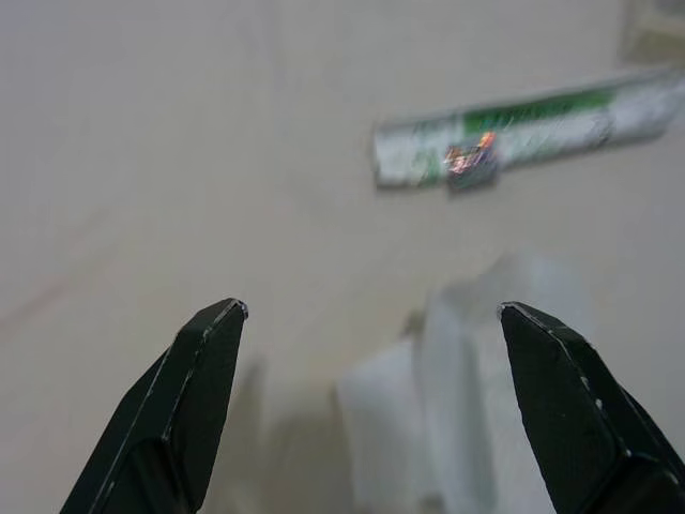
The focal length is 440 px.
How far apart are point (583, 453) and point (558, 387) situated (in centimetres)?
1.3

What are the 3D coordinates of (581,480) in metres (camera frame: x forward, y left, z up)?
(0.073, -0.039, -0.037)

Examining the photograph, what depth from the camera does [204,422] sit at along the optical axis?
79 mm

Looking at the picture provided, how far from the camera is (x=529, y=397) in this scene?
93mm

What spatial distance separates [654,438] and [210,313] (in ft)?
0.276

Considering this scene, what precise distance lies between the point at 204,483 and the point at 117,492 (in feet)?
0.072

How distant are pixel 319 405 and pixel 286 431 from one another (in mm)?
18

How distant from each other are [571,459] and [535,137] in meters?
0.197

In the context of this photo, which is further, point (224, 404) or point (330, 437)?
point (330, 437)

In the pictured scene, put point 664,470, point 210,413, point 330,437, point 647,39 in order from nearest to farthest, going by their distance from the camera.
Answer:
point 664,470 → point 210,413 → point 330,437 → point 647,39

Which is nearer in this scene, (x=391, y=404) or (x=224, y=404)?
(x=224, y=404)

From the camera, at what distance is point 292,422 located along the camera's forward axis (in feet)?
0.630

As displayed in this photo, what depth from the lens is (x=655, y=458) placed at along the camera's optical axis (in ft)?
0.205

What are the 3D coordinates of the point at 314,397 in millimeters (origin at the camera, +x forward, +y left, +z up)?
(196, 14, -64)

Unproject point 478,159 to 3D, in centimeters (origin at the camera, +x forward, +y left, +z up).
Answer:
(23.0, -7.0, 5.1)

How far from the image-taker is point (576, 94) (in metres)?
0.243

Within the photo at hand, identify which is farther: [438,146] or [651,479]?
[438,146]

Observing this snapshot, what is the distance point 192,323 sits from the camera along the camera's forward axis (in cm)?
8.9

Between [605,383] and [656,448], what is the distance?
0.041 feet

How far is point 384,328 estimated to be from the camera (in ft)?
0.676

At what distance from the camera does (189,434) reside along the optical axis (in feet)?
0.240

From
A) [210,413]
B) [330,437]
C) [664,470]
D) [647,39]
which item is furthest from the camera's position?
[647,39]

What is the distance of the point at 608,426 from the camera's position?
0.068 meters
